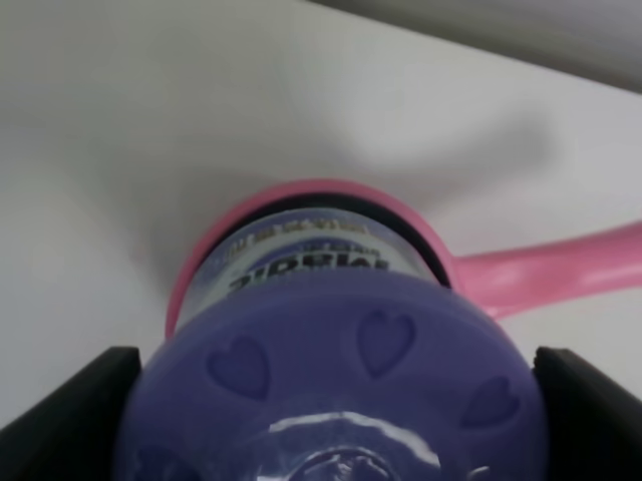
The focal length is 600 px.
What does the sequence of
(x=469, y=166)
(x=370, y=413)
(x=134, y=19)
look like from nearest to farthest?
1. (x=370, y=413)
2. (x=134, y=19)
3. (x=469, y=166)

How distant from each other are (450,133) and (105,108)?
12.7 centimetres

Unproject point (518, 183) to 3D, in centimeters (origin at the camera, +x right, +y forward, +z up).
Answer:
(7.9, 24.0, 2.4)

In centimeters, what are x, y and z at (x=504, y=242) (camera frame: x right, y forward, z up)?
(7.4, 24.1, 0.1)

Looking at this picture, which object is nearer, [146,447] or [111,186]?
[146,447]

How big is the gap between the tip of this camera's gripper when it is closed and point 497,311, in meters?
0.087

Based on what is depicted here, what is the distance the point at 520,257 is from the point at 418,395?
0.383ft

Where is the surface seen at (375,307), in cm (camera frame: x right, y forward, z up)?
(0.8, 8.8, -0.9)

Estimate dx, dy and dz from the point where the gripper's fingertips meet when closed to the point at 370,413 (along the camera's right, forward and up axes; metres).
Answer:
(0.003, -0.034, 0.007)

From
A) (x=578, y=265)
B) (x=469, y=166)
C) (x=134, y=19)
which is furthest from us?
(x=469, y=166)

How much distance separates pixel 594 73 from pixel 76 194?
0.759 feet

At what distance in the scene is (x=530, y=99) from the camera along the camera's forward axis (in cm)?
23.9

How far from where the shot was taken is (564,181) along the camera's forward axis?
243 millimetres

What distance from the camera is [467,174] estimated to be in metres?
0.236

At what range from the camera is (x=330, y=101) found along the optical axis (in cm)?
22.6

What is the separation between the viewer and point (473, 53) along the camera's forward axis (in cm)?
23.6

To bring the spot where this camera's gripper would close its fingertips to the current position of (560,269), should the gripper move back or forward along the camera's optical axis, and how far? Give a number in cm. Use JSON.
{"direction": "forward", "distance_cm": 6.9}

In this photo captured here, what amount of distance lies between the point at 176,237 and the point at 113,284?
27 mm

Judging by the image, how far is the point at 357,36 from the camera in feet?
0.745

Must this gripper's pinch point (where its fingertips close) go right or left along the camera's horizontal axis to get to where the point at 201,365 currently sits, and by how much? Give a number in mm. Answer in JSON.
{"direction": "left", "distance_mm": 22}

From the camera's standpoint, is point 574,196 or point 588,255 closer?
point 588,255

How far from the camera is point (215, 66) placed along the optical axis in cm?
21.7

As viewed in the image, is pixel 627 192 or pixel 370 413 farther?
pixel 627 192

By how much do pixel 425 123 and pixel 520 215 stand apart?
0.174 feet

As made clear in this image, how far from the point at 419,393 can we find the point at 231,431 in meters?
0.027

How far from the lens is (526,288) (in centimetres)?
18.9

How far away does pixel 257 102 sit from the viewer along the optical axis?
0.221 metres
